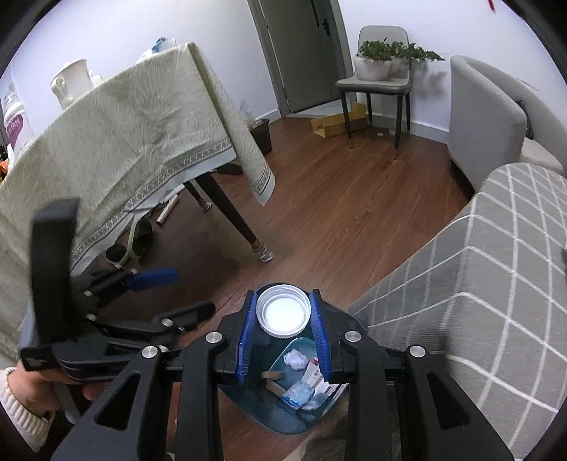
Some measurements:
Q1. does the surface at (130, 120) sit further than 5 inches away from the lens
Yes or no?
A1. yes

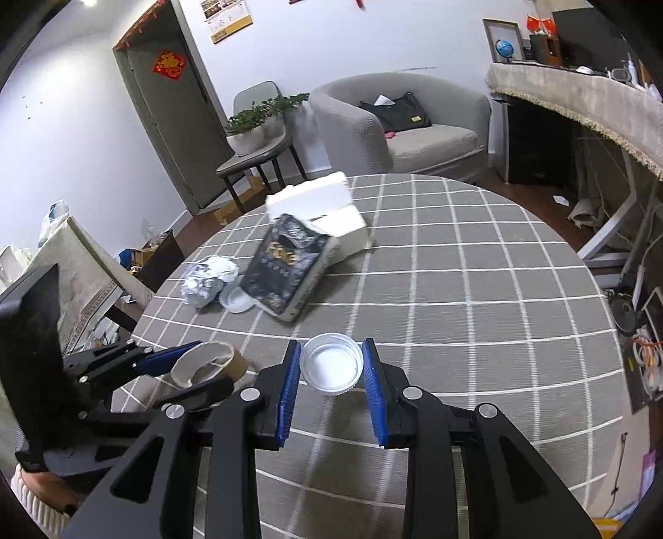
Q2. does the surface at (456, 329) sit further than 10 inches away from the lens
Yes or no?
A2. no

